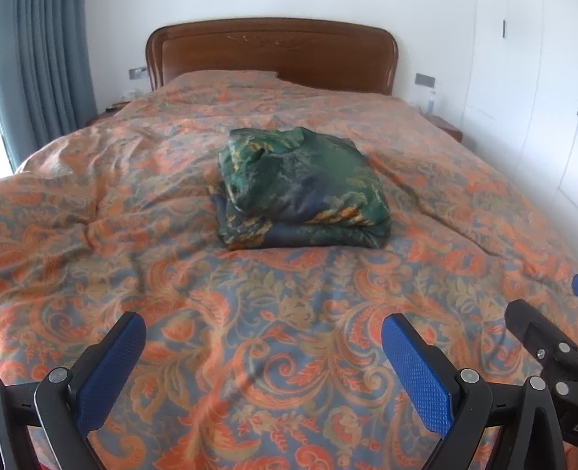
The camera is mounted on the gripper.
From the camera, how far is the point at x=297, y=396 in cm?
Approximately 24.3 cm.

Checking: how far is the point at x=288, y=7 from my camera right now in cm?
Approximately 151.9 cm.

Depth to the dark green patterned garment at x=304, y=190, please. I need it in cm.
Approximately 40.4 cm.

How far off is the point at x=410, y=274 from whoever took this picture in cm?
Approximately 38.9 cm.

Estimate the distance that separates the dark green patterned garment at x=304, y=190 and the point at x=147, y=271. I need it in cm.
Approximately 25.4 cm.

Range to the point at x=432, y=379 in cm?
Approximately 7.2 cm.

How far from the camera would you say the point at x=185, y=58 is in cm?
Approximately 159.5 cm.

So how far away from us is the point at x=318, y=144 in this picture in cm?
Approximately 47.3 cm.

